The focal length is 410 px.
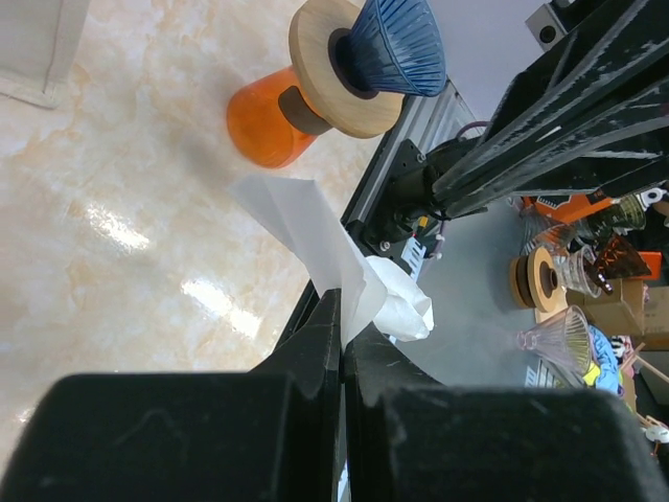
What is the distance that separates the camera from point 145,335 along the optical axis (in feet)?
1.064

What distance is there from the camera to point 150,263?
1.103 ft

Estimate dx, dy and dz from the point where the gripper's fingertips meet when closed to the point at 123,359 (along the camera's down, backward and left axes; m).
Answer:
(0.063, -0.162, 0.167)

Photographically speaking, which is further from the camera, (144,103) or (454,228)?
(454,228)

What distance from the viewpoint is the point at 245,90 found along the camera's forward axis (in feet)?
1.317

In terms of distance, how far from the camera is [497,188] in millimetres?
158

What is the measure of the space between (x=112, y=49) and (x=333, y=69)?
0.194m

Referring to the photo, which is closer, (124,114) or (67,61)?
(67,61)

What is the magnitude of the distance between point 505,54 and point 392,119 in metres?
0.430

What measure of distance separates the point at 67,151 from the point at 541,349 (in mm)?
774

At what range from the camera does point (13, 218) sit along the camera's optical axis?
10.99 inches

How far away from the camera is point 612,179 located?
15.0cm

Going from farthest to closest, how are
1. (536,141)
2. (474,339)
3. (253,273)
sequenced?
(474,339)
(253,273)
(536,141)

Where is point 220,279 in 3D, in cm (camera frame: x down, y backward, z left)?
(2.6, -37.6, 11.0)

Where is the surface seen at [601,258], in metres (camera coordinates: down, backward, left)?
(0.015, -0.837, -0.542)

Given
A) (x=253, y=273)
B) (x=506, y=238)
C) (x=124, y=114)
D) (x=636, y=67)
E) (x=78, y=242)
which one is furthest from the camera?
(x=506, y=238)

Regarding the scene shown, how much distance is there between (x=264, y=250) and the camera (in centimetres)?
41.5

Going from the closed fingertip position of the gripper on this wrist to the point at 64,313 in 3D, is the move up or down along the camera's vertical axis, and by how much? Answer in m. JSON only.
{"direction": "down", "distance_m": 0.025}

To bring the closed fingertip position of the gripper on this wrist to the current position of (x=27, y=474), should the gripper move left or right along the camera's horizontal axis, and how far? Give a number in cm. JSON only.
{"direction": "left", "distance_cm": 2.4}

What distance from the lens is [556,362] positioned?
745 millimetres

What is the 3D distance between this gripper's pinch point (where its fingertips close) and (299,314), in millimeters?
290

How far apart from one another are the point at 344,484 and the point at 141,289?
0.282 meters

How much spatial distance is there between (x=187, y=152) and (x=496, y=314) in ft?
1.830

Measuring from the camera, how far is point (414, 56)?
336 millimetres

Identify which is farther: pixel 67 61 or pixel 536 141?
pixel 67 61

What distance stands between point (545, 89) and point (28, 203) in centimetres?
32.8

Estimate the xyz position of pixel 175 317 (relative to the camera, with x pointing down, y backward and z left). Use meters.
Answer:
(0.055, -0.343, 0.139)
